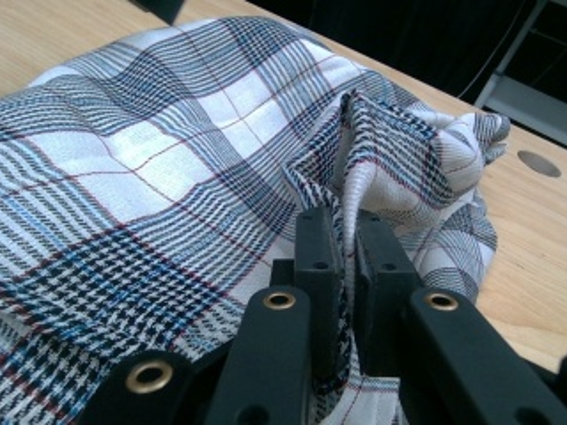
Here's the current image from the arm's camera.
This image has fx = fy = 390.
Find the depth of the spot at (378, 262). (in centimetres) 7.8
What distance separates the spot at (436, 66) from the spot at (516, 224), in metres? 1.875
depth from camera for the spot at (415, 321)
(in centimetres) 6.6
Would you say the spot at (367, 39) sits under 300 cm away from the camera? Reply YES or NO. YES
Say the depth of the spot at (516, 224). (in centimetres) 30.7
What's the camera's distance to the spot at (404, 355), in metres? 0.074
